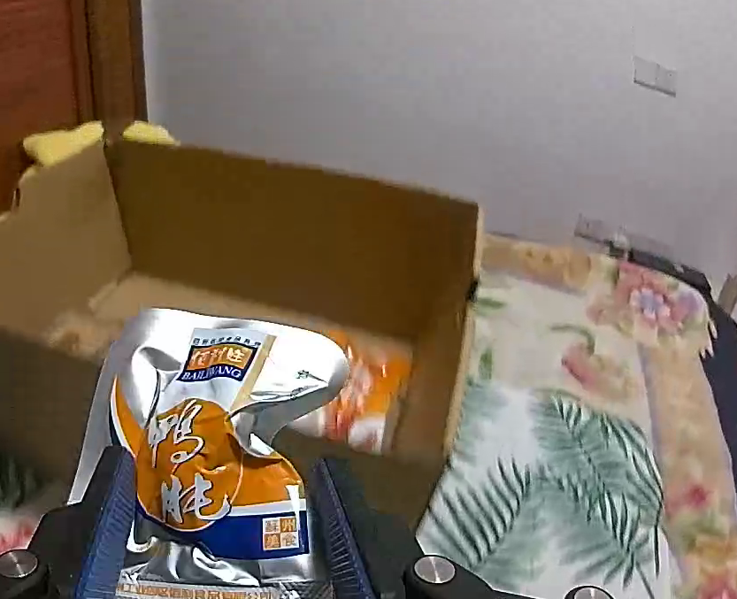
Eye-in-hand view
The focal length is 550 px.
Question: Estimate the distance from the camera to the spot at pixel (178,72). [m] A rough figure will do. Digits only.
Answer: 2.0

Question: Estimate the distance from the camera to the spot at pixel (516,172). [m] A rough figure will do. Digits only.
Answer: 1.9

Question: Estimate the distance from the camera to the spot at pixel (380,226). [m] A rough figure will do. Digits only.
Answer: 0.4

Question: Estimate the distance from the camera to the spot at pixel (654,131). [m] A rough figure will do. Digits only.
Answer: 1.7

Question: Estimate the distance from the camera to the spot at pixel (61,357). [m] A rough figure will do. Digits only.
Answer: 0.2

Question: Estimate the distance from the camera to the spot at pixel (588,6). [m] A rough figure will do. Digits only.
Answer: 1.6

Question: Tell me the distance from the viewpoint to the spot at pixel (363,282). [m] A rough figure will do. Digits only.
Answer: 0.4

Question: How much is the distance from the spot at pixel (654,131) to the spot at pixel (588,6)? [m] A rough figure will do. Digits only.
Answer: 0.5

